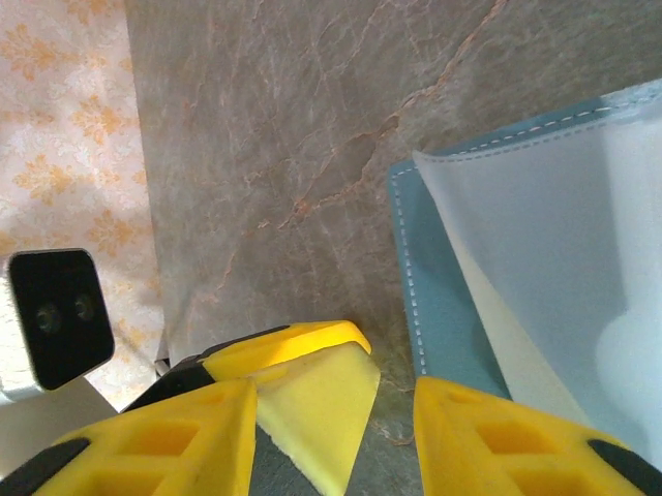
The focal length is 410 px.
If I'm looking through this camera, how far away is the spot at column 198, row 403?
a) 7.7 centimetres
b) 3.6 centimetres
a)
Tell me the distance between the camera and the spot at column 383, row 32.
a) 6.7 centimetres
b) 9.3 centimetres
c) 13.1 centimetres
c)
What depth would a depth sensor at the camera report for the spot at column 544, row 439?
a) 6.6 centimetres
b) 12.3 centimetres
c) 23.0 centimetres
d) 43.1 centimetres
a)
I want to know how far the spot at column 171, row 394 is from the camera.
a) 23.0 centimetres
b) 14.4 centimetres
b)
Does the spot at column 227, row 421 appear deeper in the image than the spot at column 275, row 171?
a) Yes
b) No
b)
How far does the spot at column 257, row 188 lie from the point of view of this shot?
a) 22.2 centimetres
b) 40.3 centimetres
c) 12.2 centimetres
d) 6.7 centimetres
a)
